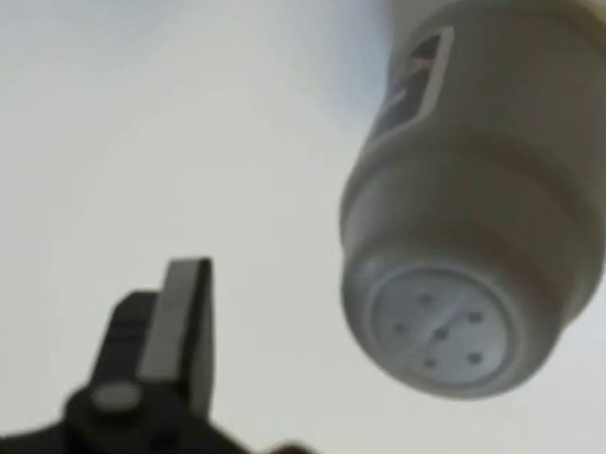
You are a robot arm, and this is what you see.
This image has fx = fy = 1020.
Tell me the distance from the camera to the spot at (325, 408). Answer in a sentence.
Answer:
I'd say 270 mm.
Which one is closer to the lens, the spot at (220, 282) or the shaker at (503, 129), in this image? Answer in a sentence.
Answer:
It's the shaker at (503, 129).
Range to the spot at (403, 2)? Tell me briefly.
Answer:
Roughly 197 mm from the viewpoint.
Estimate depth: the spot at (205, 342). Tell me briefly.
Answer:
Roughly 136 mm.
